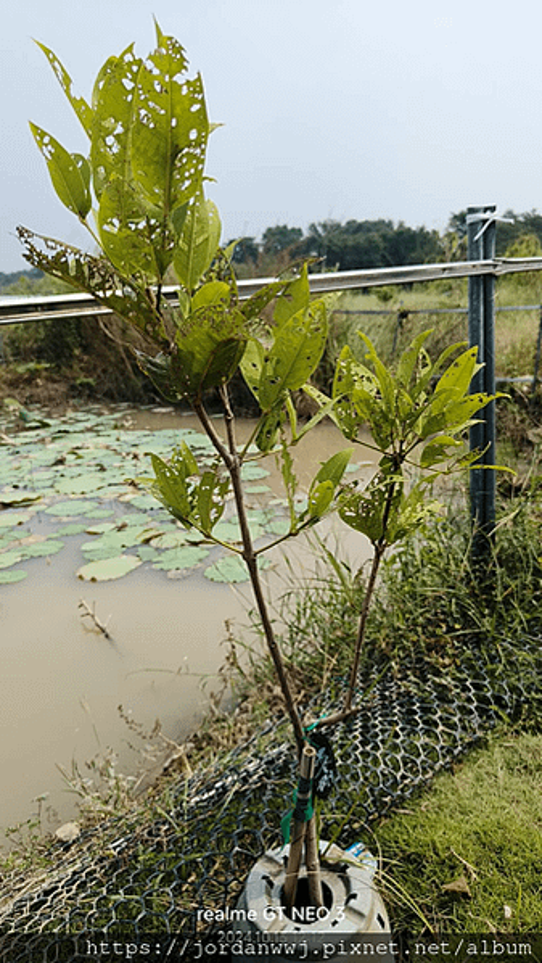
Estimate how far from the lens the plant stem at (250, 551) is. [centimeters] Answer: It's about 112.7 cm away.
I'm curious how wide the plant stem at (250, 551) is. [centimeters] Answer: Maybe 1.1 cm.
